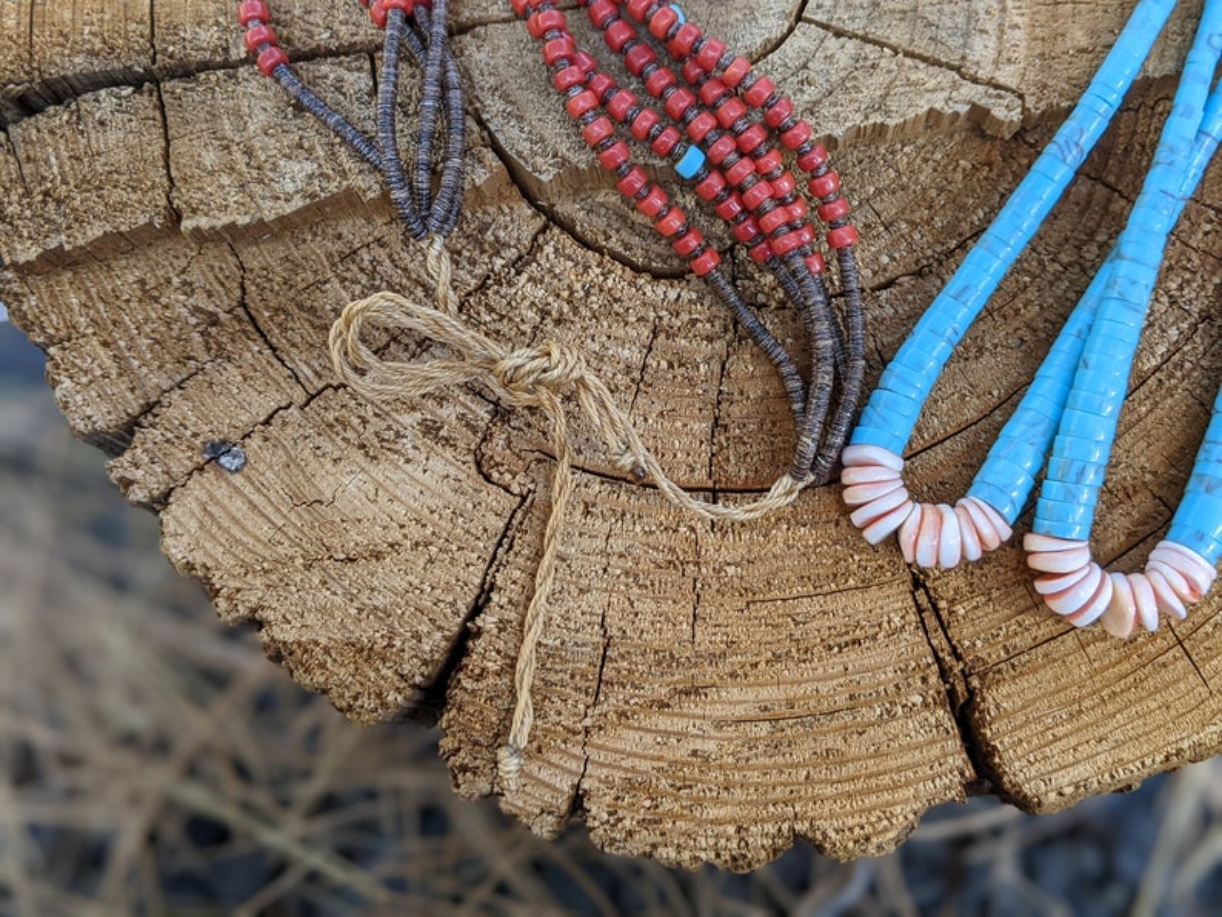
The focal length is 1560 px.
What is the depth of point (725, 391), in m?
0.27
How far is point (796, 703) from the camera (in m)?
0.26
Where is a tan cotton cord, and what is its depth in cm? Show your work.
Location: (514, 390)
Opposite edges: (390, 293), (708, 519)
Span in pixels = √((708 − 390)² + (519 − 293)²) = 390 px
Real span ≈ 6.5 cm
Depth = focal length × real span ÷ span in pixels = 1560 × 6.5 ÷ 390 = 26.0 cm
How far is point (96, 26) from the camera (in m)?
0.27
